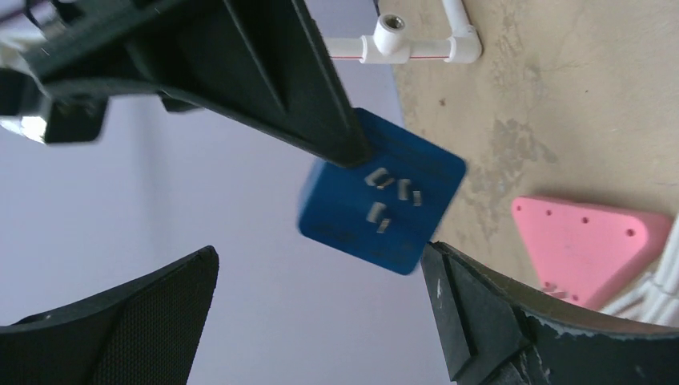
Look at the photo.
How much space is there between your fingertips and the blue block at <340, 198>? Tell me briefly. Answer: The distance separating the blue block at <340, 198> from the fingertips is 24 mm.
